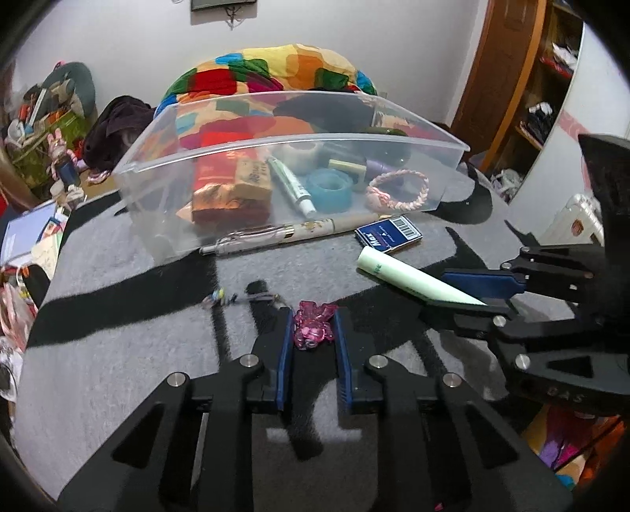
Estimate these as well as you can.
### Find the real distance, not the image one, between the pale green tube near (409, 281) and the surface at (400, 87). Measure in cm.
Around 217.8cm.

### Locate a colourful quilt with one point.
(275, 66)

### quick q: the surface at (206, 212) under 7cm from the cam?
No.

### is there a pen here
Yes.

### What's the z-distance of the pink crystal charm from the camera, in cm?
Its depth is about 12.3cm.

